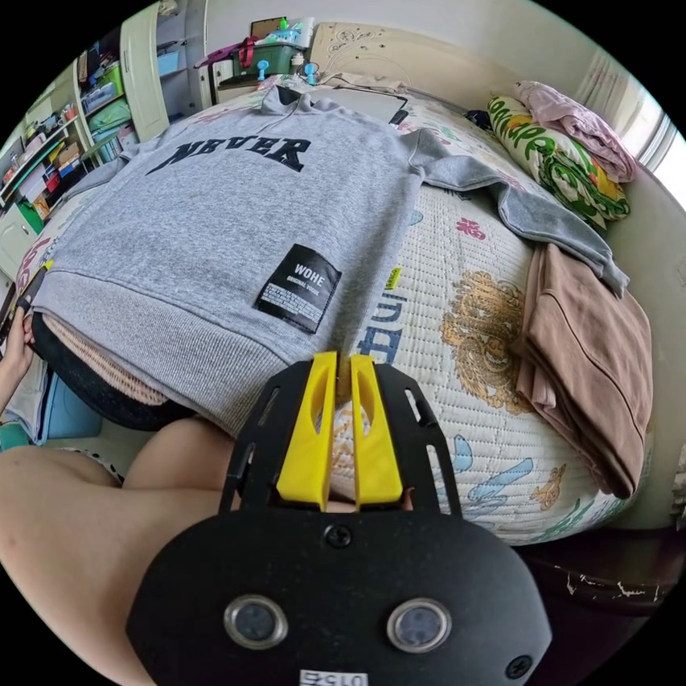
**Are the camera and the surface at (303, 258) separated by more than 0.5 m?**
no

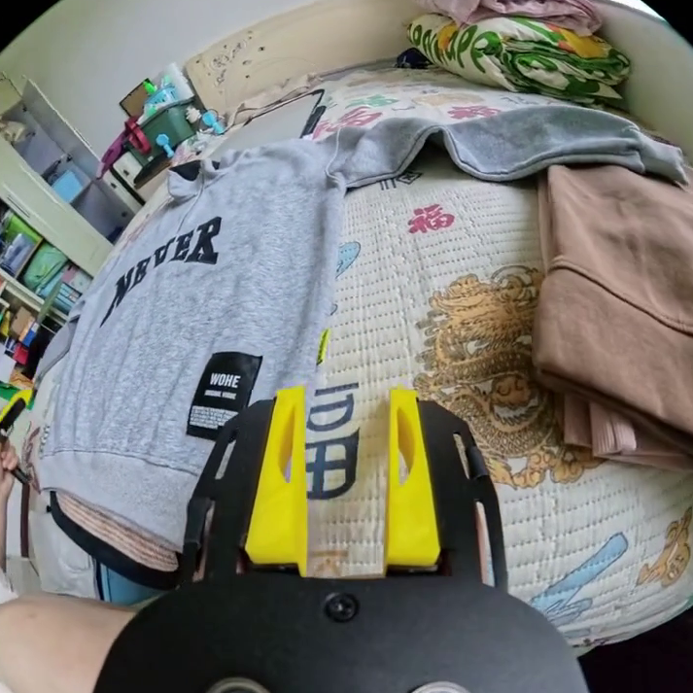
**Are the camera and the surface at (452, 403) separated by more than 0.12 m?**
yes

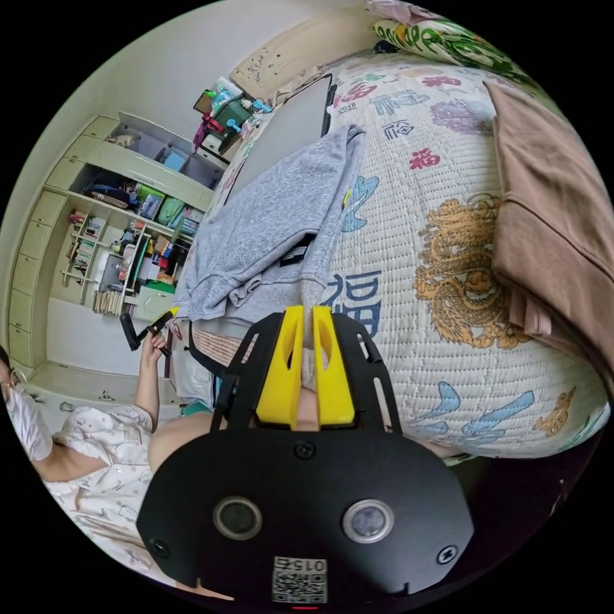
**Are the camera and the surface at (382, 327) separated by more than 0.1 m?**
yes

